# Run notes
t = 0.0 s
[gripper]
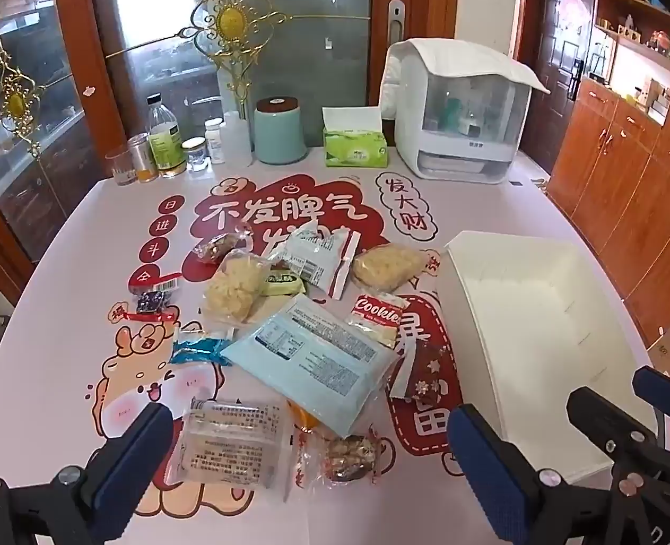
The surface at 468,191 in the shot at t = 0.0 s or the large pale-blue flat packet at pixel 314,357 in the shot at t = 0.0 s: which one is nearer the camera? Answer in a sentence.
I'd say the large pale-blue flat packet at pixel 314,357 in the shot at t = 0.0 s.
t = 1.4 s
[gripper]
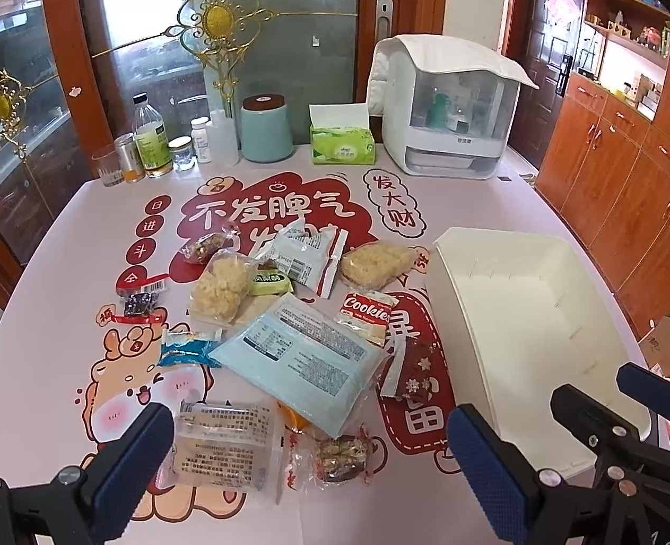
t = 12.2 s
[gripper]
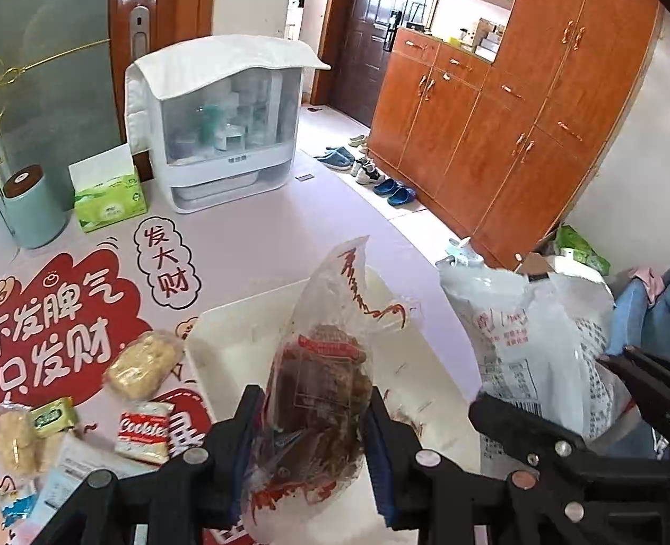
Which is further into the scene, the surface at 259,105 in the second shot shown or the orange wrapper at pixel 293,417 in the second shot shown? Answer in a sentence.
The farther one is the surface at 259,105 in the second shot shown.
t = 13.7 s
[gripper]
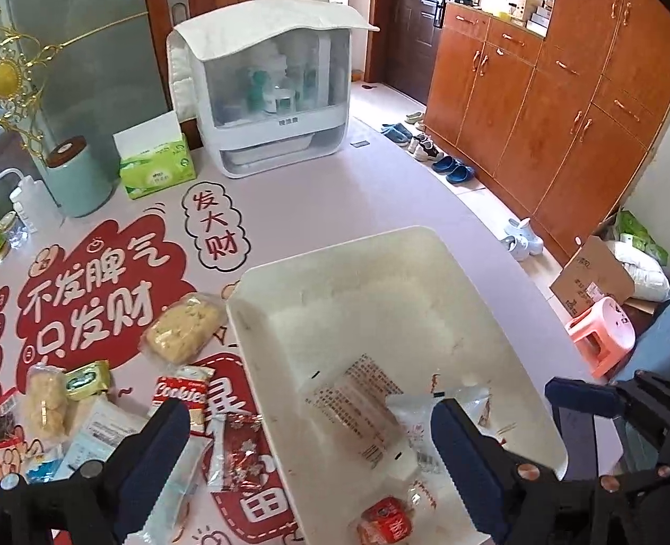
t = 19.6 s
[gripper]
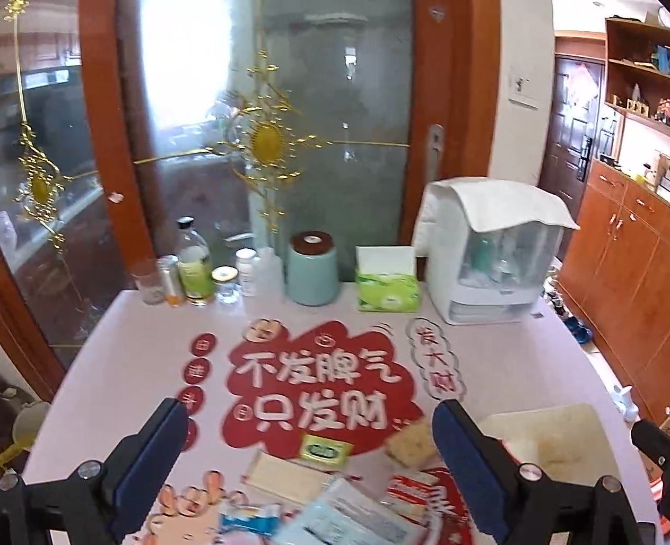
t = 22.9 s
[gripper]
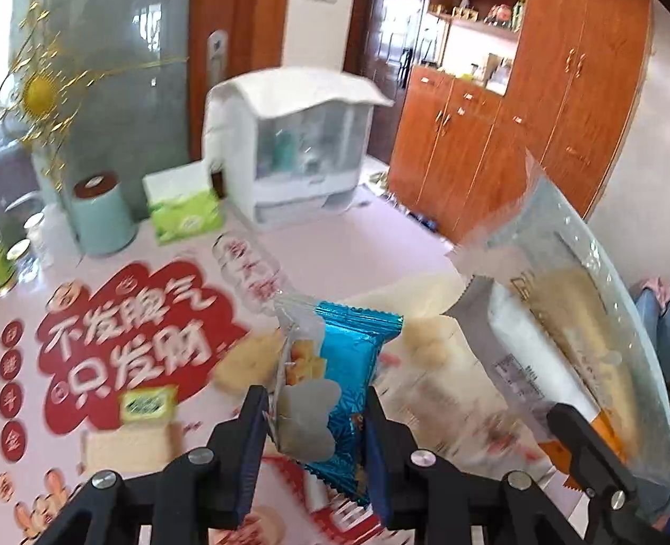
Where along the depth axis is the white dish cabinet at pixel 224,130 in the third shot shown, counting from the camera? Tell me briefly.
I'd estimate 47.5 centimeters.
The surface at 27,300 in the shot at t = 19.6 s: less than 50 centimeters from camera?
no
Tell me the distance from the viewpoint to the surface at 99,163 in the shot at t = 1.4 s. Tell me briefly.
That's 58.4 centimeters.
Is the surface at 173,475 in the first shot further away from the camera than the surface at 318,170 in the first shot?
no
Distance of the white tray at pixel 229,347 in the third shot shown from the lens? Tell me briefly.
I'd estimate 37.4 centimeters.
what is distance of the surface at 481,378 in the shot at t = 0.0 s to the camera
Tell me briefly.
Its depth is about 28.0 centimeters.
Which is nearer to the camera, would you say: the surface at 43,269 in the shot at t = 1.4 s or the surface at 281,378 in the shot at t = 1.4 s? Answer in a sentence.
The surface at 281,378 in the shot at t = 1.4 s is closest.
